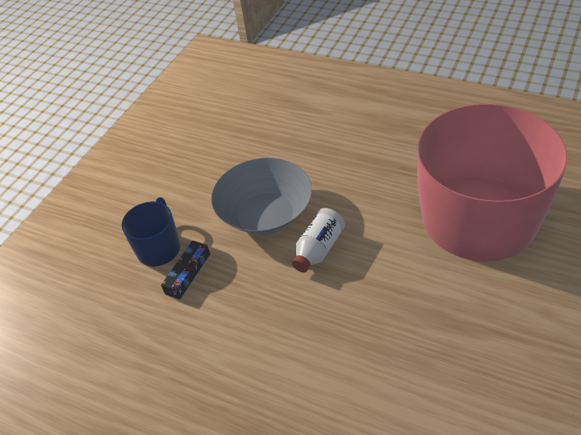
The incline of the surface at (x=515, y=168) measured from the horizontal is 82°.
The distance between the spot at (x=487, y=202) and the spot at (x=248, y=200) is 47.5 centimeters.
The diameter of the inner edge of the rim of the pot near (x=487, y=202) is 23.1 centimeters.
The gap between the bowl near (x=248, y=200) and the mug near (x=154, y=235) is 7.3 centimeters.
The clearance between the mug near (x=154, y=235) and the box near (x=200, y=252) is 2.5 centimeters.
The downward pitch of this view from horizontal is 48°.
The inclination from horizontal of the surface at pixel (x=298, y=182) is 56°.
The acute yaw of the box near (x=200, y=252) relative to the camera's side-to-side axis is 65°.
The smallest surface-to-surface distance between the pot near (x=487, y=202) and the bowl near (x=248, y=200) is 19.1 centimeters.
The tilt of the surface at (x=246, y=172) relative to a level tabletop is 57°.
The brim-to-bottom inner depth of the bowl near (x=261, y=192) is 5.8 centimeters.
